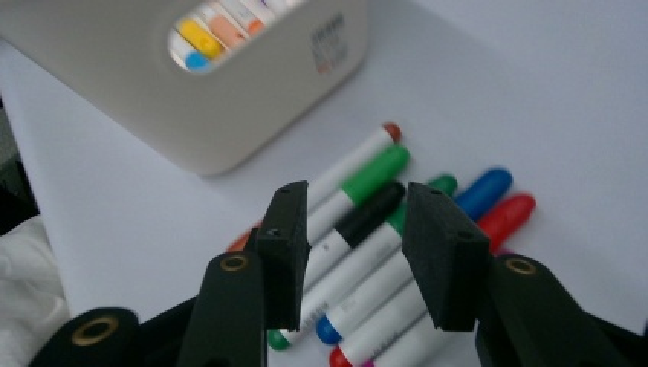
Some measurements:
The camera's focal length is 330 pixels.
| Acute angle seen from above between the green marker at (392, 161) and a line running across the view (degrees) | 38 degrees |
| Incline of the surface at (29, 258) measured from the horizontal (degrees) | 4 degrees |
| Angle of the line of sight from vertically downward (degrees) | 27 degrees |
